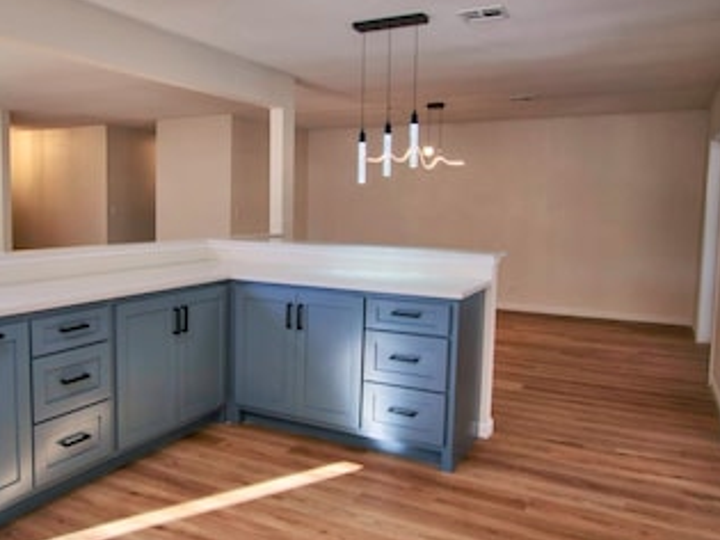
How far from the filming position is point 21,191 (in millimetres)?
9009

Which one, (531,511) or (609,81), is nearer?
(531,511)

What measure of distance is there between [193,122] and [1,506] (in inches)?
235

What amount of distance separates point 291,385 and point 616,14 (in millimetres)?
2839

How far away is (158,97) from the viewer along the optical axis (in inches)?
240

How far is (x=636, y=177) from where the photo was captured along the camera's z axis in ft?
25.8

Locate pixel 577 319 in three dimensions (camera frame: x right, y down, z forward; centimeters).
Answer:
(247, 57, 796)

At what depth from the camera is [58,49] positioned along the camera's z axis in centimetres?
311

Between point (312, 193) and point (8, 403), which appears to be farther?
point (312, 193)

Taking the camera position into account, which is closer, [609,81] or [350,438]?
[350,438]

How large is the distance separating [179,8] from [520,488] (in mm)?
3108

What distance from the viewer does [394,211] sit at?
8.90 m

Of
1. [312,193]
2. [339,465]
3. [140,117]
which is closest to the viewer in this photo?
[339,465]

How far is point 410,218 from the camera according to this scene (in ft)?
29.0

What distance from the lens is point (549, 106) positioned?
7.28m

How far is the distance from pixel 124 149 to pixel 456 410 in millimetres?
7070

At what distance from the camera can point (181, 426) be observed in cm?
341

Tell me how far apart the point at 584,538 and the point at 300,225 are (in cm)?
711

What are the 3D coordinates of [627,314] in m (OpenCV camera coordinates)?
(3.04, 0.51, 8.03)

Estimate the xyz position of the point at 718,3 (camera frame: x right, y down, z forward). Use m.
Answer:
(1.87, -1.44, 3.71)

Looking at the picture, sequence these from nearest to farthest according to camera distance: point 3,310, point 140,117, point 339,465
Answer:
point 3,310, point 339,465, point 140,117

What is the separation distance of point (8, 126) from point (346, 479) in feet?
21.4

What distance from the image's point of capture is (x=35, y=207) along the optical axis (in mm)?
8880
